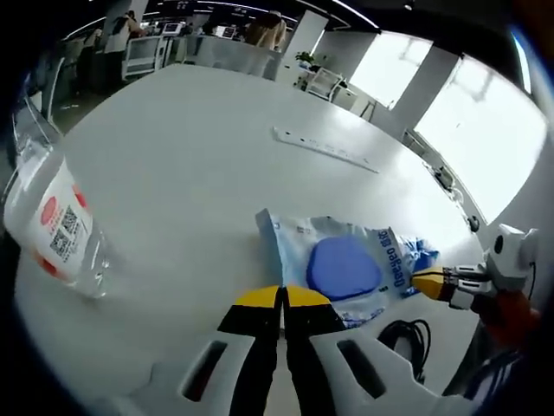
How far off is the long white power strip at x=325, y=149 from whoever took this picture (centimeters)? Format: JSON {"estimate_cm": 37.5}
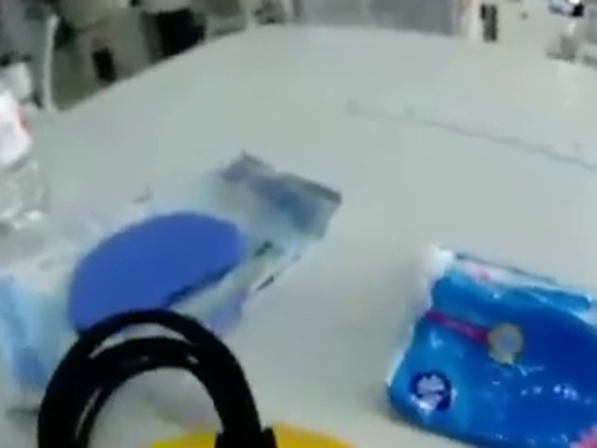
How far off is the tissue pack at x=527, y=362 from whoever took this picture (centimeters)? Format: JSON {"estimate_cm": 14.6}
